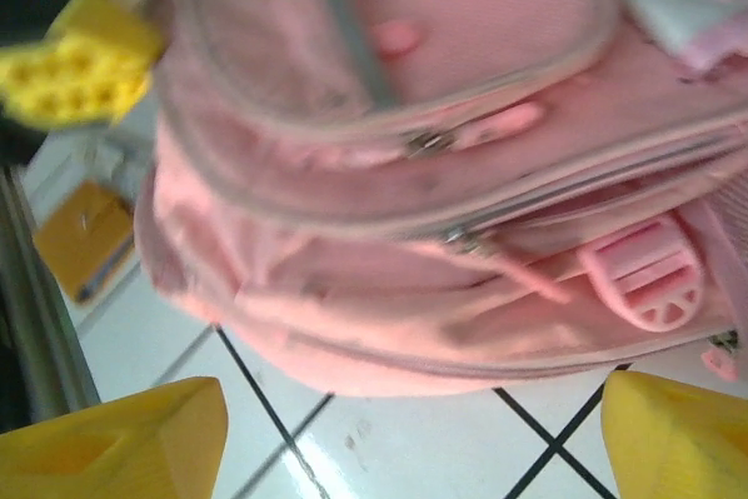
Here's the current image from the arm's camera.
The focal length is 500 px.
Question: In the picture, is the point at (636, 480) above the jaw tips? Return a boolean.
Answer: false

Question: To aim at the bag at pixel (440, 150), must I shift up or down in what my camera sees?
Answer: up

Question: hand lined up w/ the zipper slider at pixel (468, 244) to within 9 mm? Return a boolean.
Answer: false

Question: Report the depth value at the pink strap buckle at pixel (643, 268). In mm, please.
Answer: 161

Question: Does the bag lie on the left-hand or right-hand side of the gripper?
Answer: right

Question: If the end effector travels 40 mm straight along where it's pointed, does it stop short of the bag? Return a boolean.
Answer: true

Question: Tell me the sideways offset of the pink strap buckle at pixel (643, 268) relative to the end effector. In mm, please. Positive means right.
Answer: 78

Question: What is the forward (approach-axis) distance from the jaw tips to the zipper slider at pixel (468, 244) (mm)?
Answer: 74

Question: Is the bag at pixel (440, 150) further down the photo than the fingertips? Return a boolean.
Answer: false

